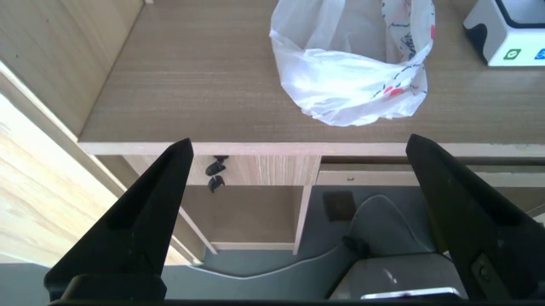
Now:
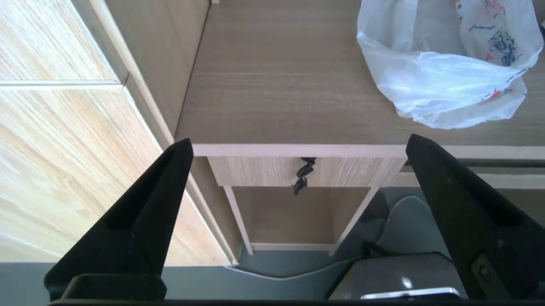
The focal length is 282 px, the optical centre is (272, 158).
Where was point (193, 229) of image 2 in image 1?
hidden
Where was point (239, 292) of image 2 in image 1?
[201, 291]
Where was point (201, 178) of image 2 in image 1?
[127, 177]
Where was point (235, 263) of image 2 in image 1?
[198, 262]
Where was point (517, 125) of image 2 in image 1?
[420, 122]
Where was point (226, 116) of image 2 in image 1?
[133, 115]
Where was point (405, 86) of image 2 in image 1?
[303, 83]
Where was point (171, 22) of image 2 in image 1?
[72, 22]
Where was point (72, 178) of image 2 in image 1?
out of view
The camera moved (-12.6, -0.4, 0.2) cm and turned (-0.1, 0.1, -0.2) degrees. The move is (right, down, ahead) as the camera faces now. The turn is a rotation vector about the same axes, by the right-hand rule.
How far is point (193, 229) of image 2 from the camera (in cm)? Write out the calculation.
In image 1: hidden, so can't triangulate
Estimated depth: about 58.5 cm
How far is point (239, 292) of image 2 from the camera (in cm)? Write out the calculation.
In image 1: (201, 291)
Lens distortion: small
With the camera's turn undone = (201, 291) rotated by (0.1, -0.1, 0.2) degrees = (200, 290)
Parallax in x = 200 - 239 = -39 px
Pixels from centre = 200 - 272 = -72 px
Depth = (focal length * move right - pixels from centre * move ahead) / parallax = (282 * (-12.6) - (-72) * 0.2) / (-39) = (-3553.2 - (-14.4)) / (-39) = -3538.8 / (-39) = 90.7 cm
